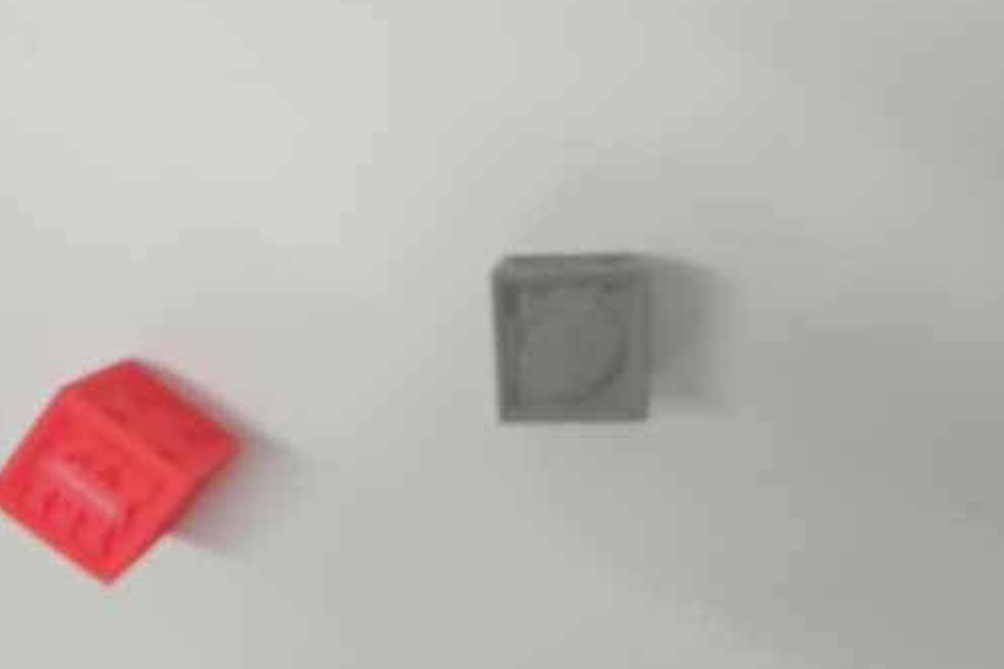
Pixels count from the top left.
1. Not the length, the width: how wide is the red cube at column 119, row 455?
Approximately 57 mm
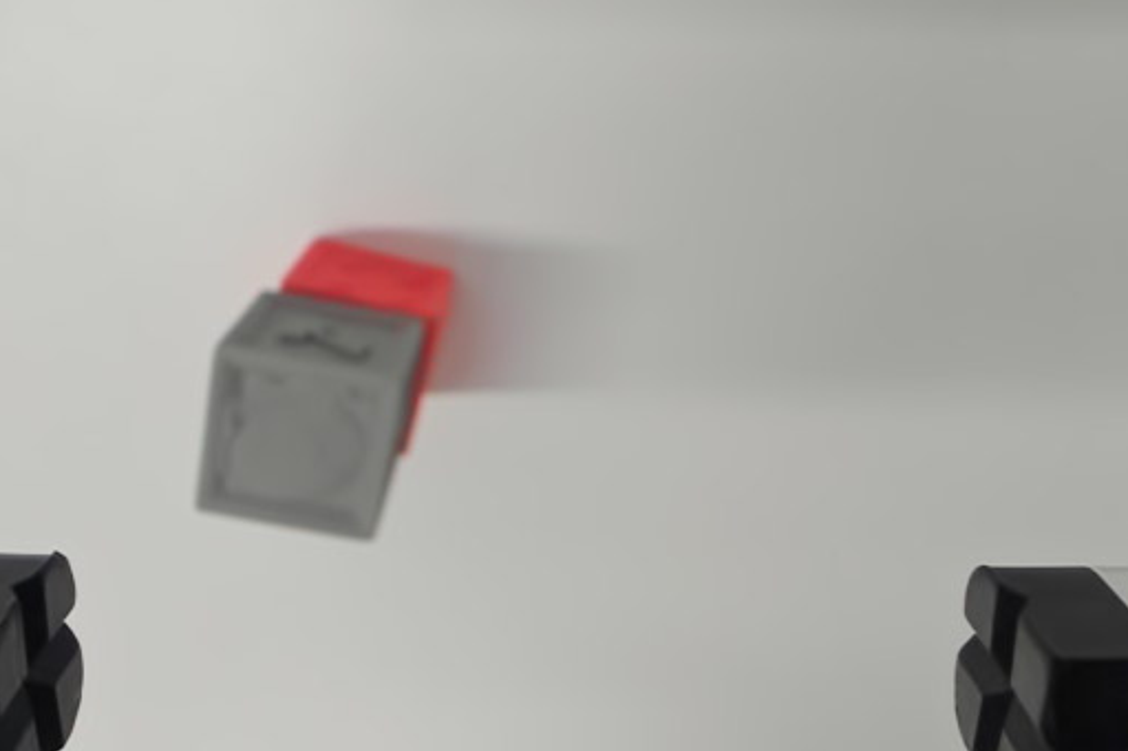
2. Not the length, the width: how wide is the grey cube?
Approximately 56 mm
